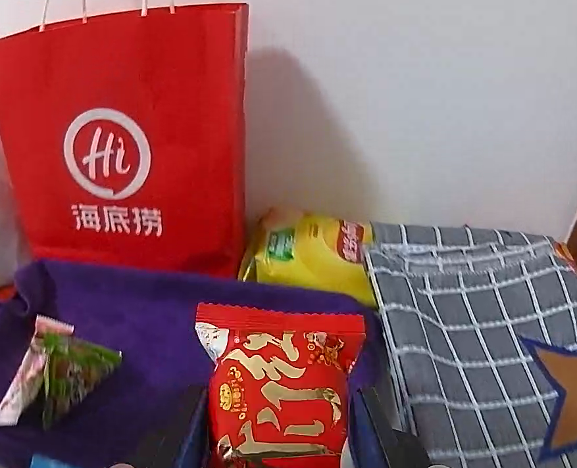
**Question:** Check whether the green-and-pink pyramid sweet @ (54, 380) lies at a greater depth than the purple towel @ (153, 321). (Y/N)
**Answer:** N

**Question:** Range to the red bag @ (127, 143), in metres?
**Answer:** Maybe 0.308 metres.

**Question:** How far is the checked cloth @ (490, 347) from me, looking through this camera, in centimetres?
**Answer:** Estimated at 33.3 centimetres.

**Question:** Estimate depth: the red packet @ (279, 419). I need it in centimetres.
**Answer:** 9.3 centimetres.

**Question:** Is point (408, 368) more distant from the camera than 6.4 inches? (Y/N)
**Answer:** Y

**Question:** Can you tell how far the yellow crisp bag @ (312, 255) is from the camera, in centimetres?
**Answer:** That's 40.0 centimetres.

